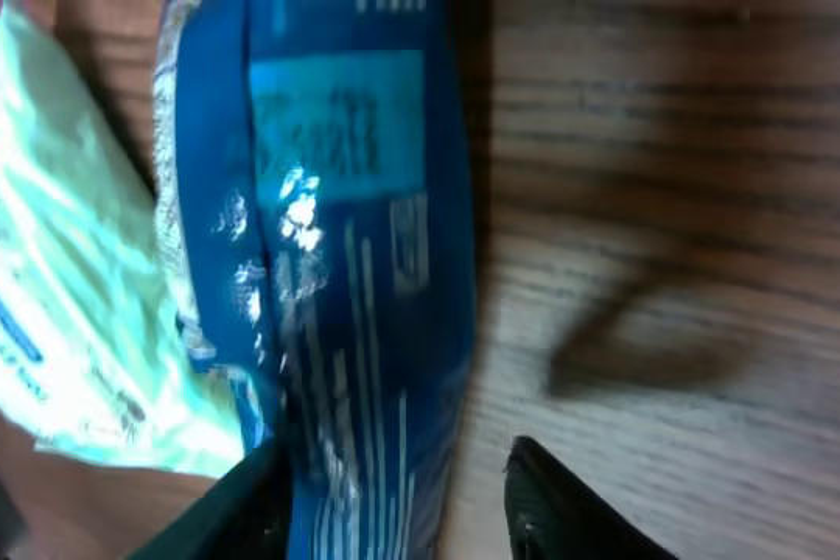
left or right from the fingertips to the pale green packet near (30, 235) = left
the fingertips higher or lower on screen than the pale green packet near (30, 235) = lower
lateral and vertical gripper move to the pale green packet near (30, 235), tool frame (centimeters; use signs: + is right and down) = (-8, -3)
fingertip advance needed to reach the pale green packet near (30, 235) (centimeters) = 3
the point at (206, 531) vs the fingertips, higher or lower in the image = lower
